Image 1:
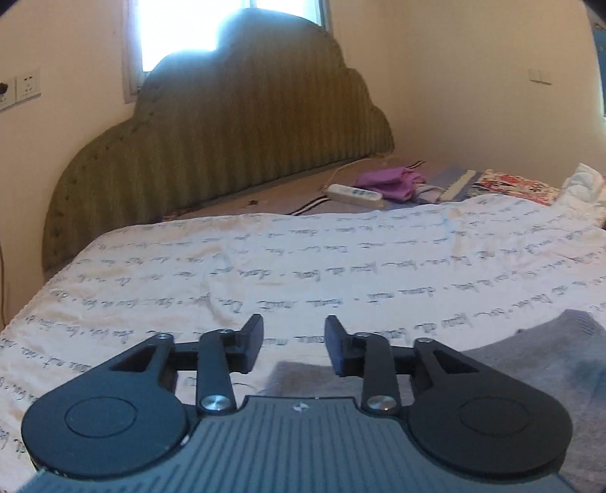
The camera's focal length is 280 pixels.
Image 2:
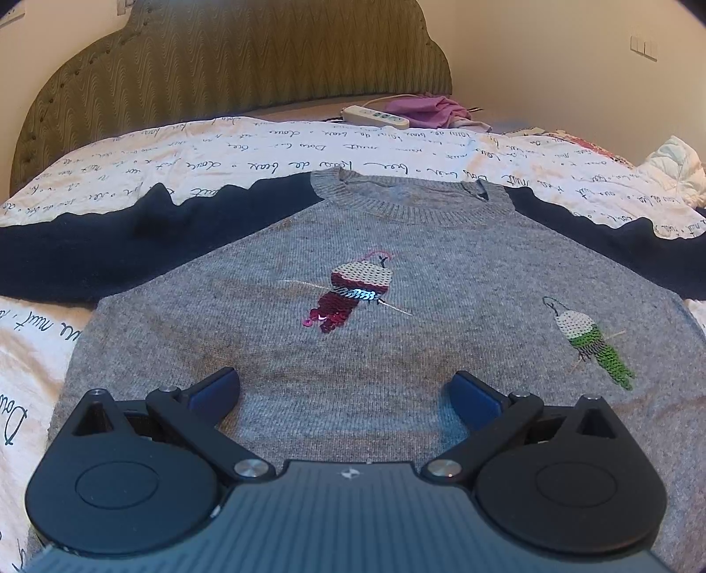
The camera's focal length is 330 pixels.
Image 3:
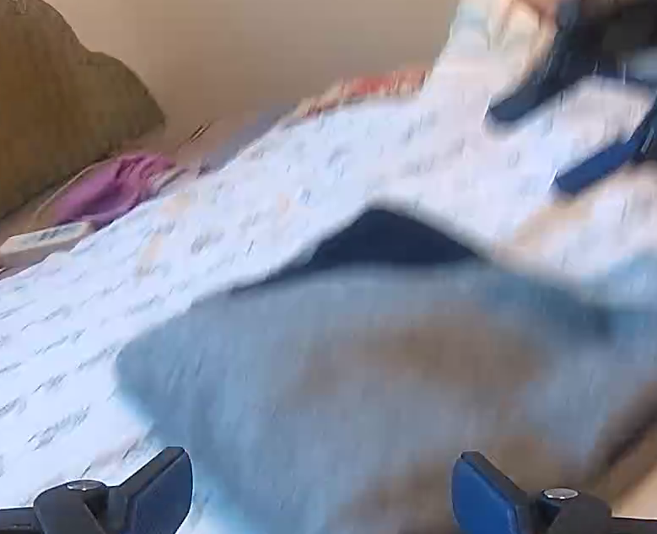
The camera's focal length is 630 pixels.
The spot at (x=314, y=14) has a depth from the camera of 2025mm.
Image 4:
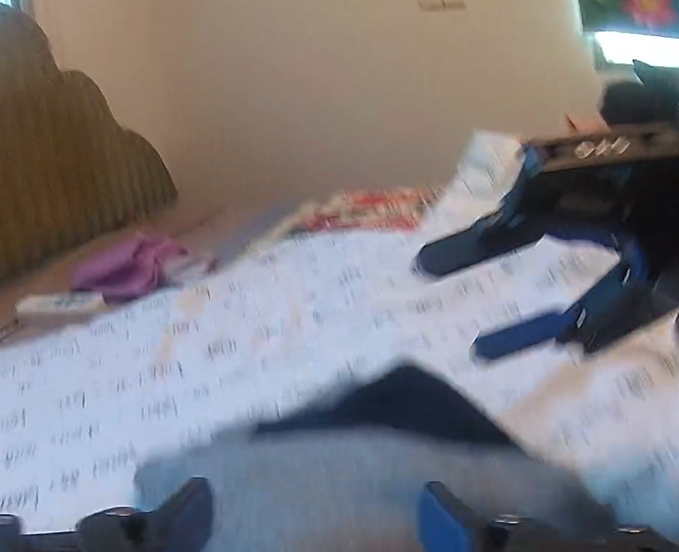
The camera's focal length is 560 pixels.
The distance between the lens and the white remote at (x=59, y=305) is 878mm.
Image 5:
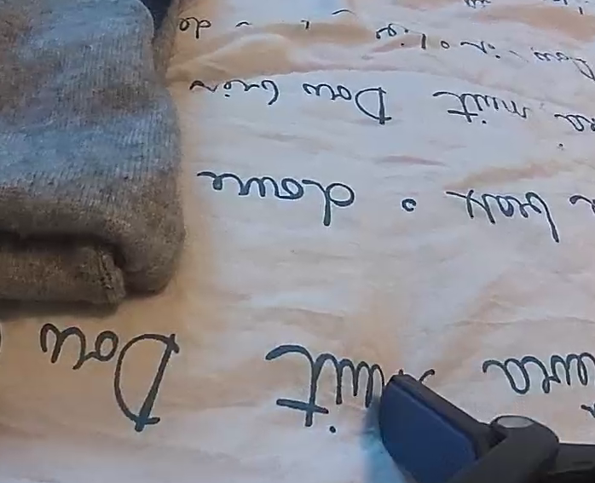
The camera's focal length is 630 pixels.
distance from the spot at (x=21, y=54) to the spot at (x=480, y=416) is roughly 171mm
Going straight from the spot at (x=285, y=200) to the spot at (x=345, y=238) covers 22mm.
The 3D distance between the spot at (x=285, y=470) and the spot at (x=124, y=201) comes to 69mm.
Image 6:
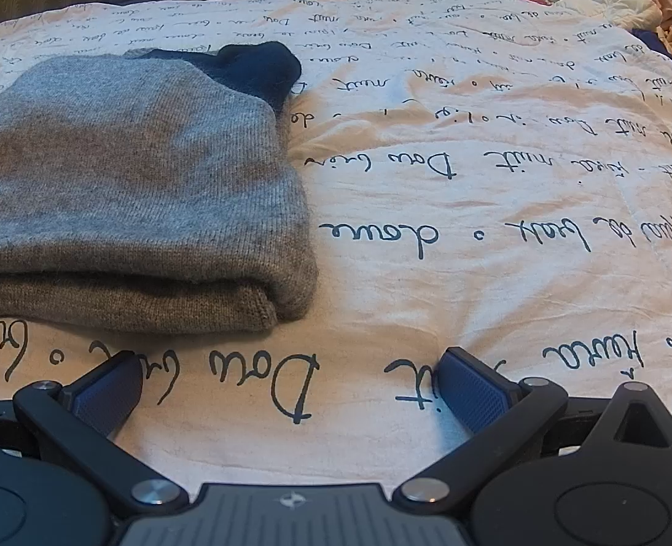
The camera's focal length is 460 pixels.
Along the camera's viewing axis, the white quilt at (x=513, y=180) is 212mm out.
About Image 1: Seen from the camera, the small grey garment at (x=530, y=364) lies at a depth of 201mm.
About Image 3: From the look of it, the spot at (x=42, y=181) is 1533mm from the camera.
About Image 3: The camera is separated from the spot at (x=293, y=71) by 2117mm.
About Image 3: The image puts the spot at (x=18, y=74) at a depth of 1491mm.
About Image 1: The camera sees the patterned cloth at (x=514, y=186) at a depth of 897mm.
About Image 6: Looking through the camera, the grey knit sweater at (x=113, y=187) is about 165mm away.
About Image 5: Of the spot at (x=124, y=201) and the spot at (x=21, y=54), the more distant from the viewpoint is the spot at (x=21, y=54).
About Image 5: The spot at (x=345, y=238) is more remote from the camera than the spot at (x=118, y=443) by 53mm.
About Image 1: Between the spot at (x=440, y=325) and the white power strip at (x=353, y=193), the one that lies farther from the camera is the white power strip at (x=353, y=193).
